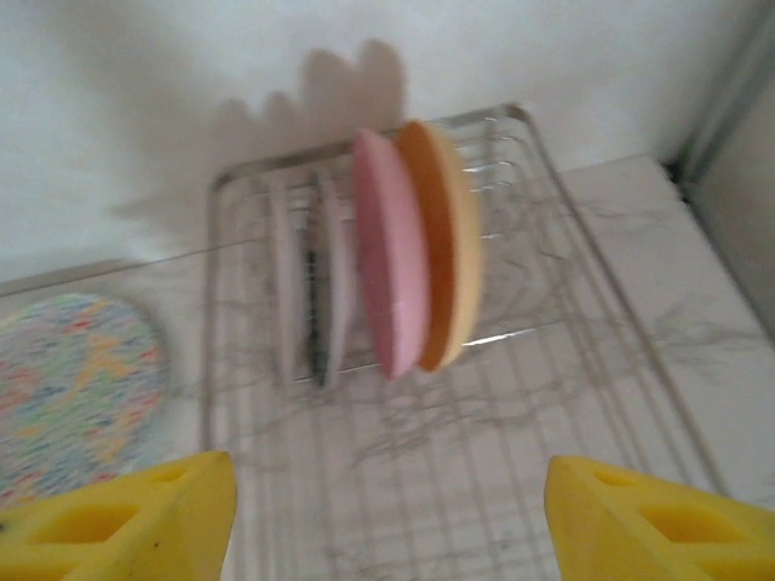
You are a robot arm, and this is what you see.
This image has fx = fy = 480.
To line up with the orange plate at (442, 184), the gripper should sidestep right.
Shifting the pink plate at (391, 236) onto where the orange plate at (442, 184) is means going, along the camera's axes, 0.03 m to the right, 0.03 m up and 0.01 m forward.
